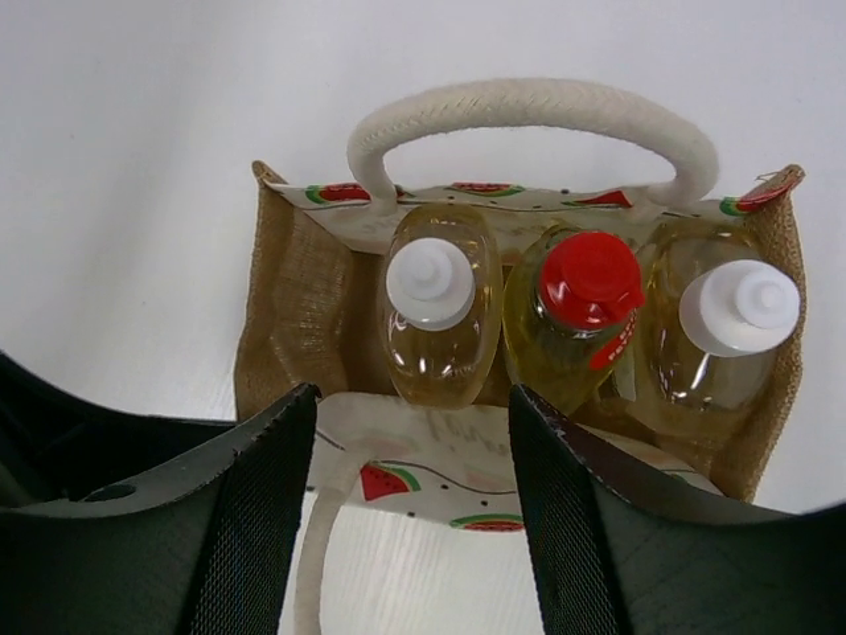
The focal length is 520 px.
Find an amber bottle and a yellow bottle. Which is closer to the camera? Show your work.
Amber bottle: pixel (430, 332), depth ≈ 19.5 cm
Yellow bottle: pixel (582, 332), depth ≈ 16.9 cm
Compare the depths: 16.9 < 19.5
Answer: yellow bottle
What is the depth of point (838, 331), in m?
0.325
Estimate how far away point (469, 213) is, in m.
0.216
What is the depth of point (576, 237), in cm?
15.2
